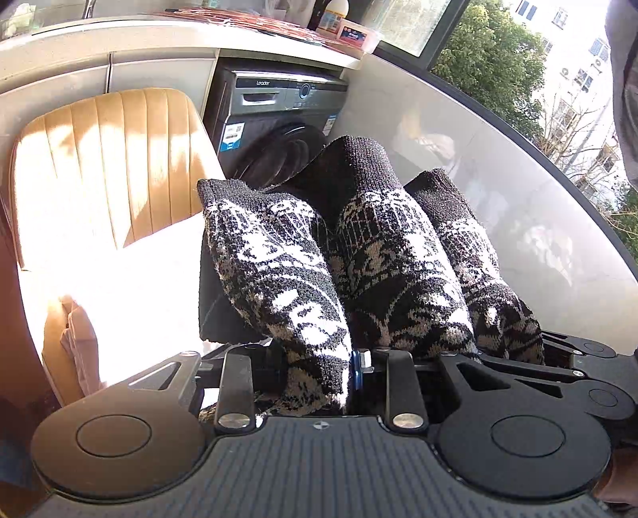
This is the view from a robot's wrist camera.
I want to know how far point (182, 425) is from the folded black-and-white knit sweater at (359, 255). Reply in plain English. Measured in 3D, the distance from point (182, 425) to the folded black-and-white knit sweater at (359, 255) is 9.9 centimetres.
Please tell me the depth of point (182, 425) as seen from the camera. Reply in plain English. Seen from the camera, point (182, 425) lies at a depth of 5.4 centimetres.
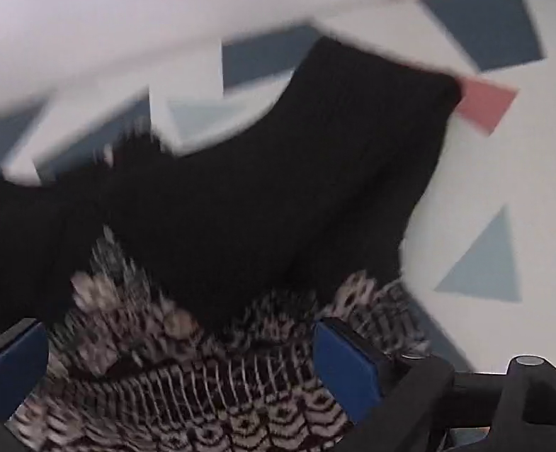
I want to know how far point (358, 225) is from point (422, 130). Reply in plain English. Measured in 3D, the distance from point (358, 225) to point (422, 130) is 7.6 centimetres.
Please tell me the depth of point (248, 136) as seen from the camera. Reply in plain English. Seen from the camera, point (248, 136) lies at a depth of 35.1 centimetres.
